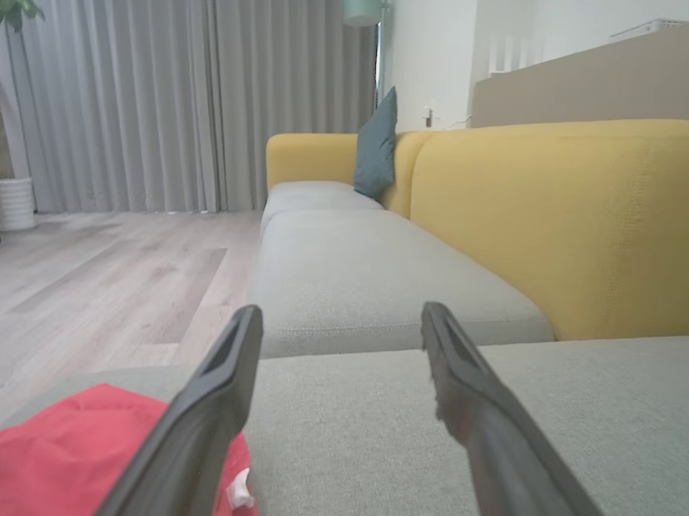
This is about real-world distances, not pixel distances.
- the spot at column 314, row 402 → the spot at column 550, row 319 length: 2 ft
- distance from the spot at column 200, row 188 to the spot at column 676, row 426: 12 ft
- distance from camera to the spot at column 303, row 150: 9 ft
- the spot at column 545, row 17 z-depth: 6 ft
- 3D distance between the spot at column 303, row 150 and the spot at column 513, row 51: 5 ft
